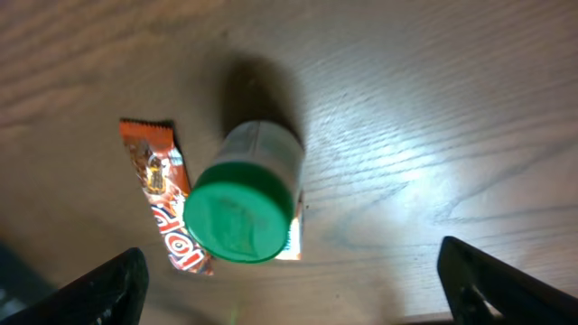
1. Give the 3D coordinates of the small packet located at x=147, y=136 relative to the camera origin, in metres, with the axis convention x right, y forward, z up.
[-0.116, 0.245, 0.021]
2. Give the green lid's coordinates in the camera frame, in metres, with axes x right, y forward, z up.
[-0.028, 0.170, -0.032]
